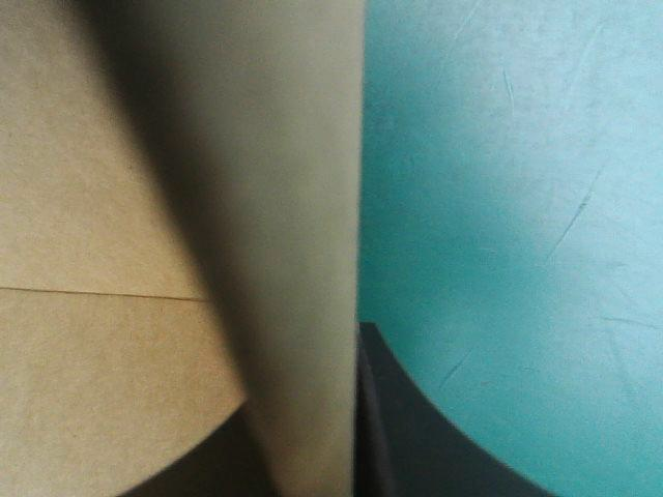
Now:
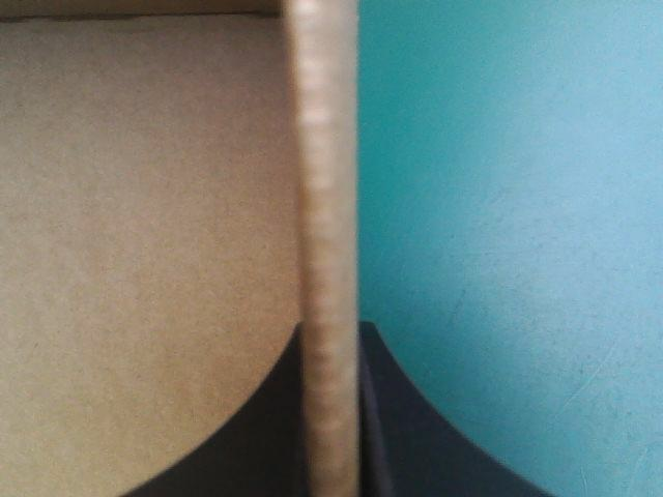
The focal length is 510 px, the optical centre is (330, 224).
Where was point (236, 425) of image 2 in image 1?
on the gripper
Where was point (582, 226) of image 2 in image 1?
out of view
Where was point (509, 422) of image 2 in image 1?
[391, 41]
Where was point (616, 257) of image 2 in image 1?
out of view
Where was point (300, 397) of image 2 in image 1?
on the gripper
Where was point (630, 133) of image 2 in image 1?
out of view
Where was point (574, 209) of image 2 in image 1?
out of view
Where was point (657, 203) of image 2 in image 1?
out of view
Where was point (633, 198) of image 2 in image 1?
out of view
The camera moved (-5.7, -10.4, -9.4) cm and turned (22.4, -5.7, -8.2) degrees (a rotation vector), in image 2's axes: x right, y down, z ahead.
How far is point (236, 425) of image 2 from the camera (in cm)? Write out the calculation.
In image 1: it moves with the camera, so can't triangulate
Depth by eye ≈ 7.7 cm
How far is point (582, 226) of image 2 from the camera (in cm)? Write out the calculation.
In image 1: out of view, so can't triangulate
Depth by eye ≈ 33.0 cm
